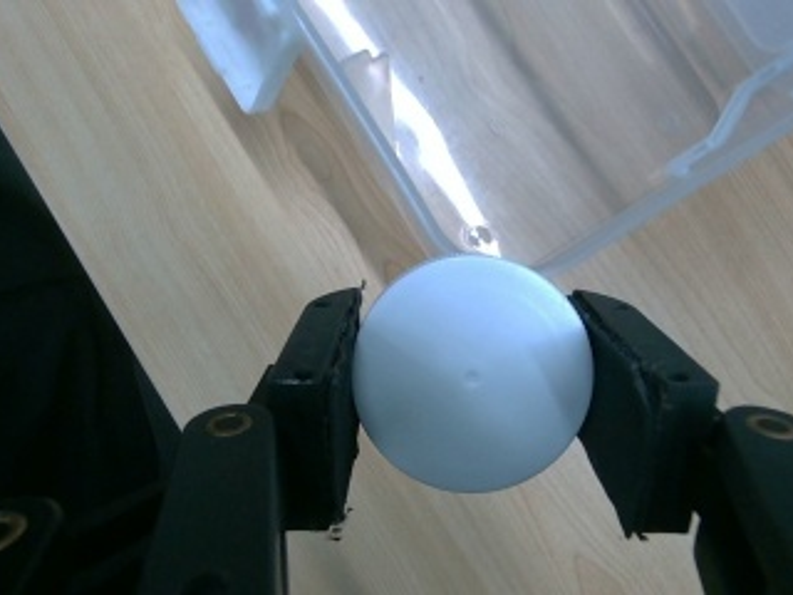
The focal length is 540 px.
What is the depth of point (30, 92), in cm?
28.5
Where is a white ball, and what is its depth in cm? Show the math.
Position in the image: (472, 358)
Opposite edges: (355, 374), (593, 374)
Size in the image = 593 − 355 = 238 px
Physical size ≈ 3.9 cm
Distance = focal length × physical size / size in the image = 540 × 3.9 / 238 = 8.8 cm
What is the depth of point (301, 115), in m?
0.284
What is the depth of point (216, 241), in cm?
27.8
